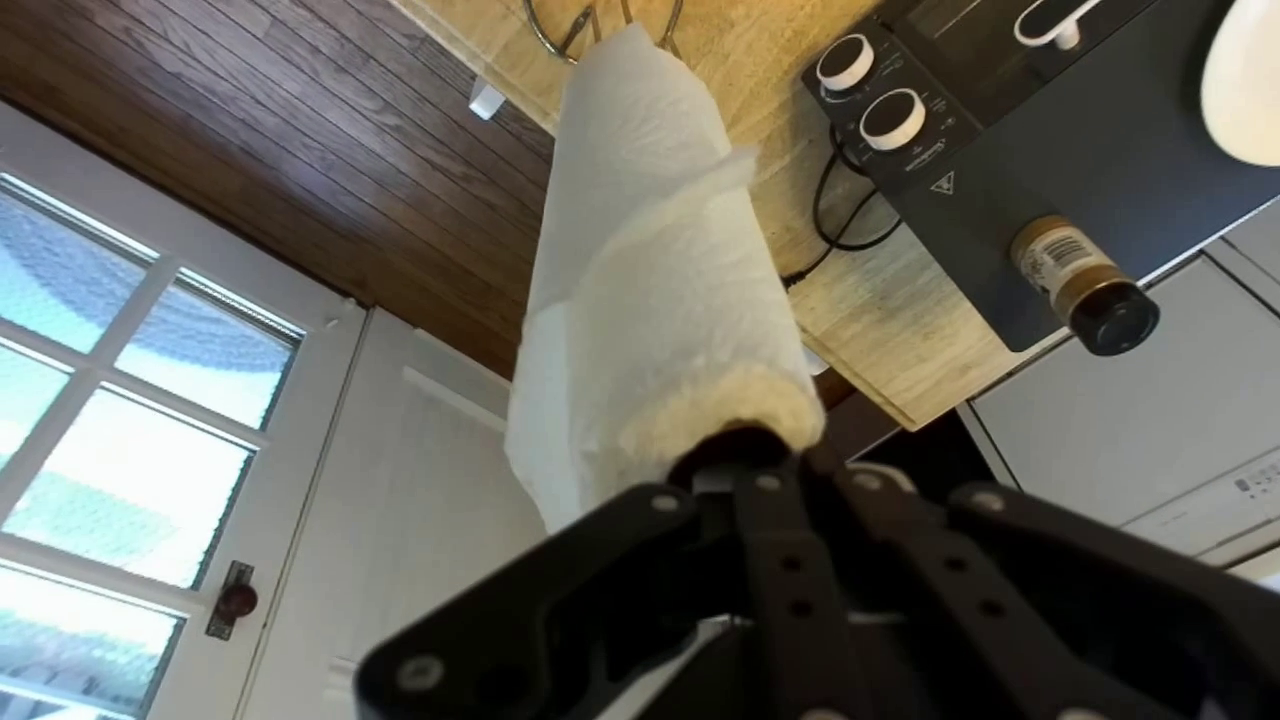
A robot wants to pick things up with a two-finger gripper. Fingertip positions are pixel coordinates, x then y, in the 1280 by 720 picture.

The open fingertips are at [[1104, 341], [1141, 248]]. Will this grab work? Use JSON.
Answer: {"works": true}

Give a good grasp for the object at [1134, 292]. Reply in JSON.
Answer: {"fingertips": [[1050, 332], [1148, 267]]}

